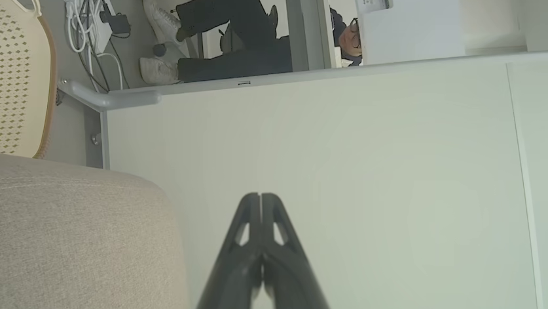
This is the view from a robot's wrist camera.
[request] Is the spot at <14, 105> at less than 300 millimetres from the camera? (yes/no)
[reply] No.
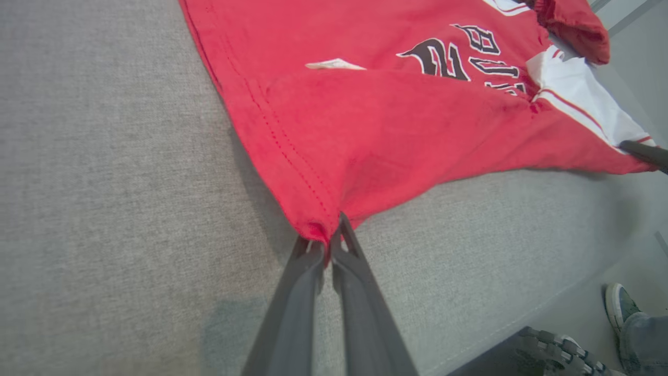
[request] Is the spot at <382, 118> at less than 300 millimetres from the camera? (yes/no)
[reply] Yes.
